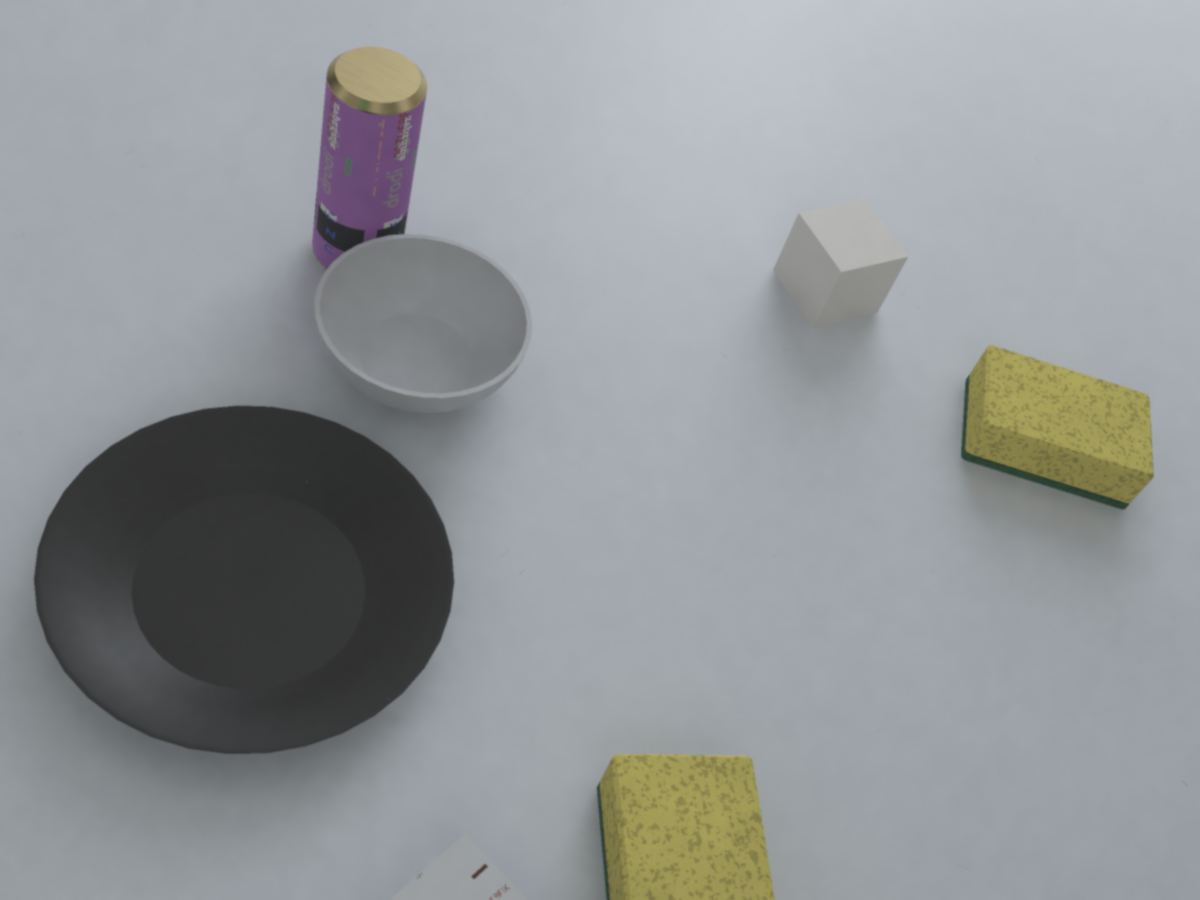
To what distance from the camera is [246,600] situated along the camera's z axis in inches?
27.58

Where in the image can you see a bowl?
(422,322)

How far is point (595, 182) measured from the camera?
0.944m

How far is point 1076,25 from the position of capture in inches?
46.83

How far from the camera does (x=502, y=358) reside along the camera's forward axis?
31.93 inches

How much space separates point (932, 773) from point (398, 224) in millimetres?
420

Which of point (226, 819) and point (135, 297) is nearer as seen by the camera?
point (226, 819)

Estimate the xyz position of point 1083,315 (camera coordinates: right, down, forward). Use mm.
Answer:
(328, -91, 971)

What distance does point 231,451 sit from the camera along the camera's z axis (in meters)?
0.739

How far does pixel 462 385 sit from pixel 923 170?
0.413 meters

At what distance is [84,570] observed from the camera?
680 millimetres

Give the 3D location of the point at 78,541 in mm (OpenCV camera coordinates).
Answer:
(-249, 44, 685)

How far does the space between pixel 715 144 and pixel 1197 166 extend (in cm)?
39.7

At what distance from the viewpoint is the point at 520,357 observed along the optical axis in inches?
30.76

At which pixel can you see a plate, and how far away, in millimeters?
(244,579), 707 millimeters

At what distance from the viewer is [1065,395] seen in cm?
86.8

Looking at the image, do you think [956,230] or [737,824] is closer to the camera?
[737,824]

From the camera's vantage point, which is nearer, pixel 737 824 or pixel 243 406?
pixel 737 824

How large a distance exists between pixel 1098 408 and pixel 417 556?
1.402ft
